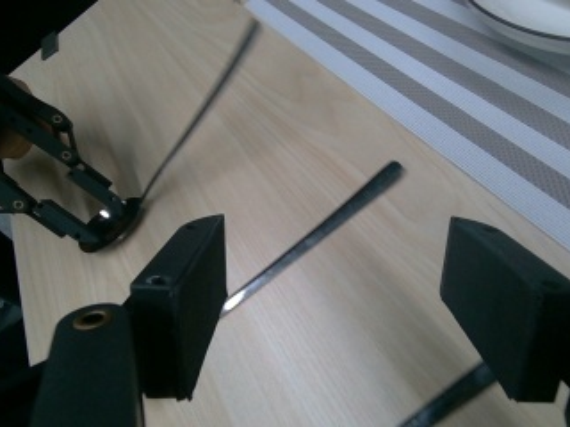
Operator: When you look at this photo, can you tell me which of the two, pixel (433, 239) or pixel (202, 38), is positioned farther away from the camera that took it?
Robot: Pixel (202, 38), it's more distant.
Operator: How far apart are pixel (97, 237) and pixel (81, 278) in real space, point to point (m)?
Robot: Best guess: 0.036 m.
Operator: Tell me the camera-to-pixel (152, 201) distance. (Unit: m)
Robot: I'd say 0.264 m.
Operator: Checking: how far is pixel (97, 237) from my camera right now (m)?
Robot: It's 0.246 m away.
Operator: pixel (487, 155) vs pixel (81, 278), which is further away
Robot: Pixel (81, 278) sits farther back.
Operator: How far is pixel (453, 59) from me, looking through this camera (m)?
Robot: About 0.215 m.
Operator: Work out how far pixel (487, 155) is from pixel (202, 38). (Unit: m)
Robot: ~0.254 m
